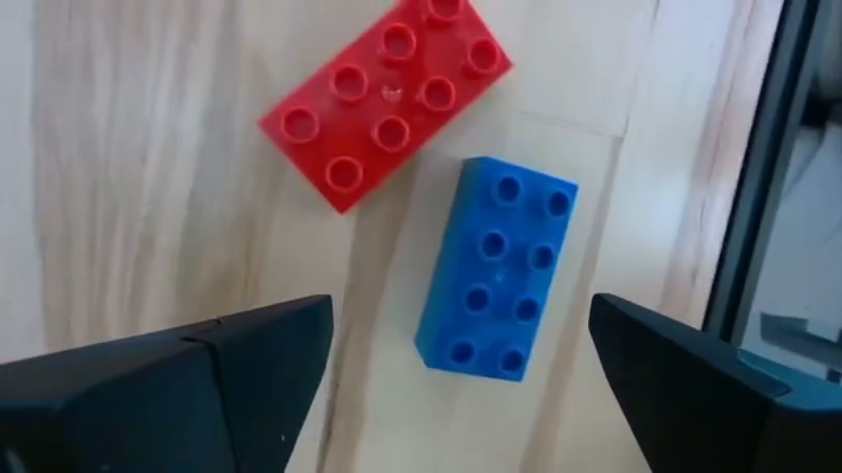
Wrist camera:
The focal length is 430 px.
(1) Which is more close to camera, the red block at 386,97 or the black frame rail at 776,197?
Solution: red block
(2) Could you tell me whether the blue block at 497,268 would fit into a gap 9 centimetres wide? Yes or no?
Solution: yes
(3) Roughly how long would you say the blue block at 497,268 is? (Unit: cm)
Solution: 6.5
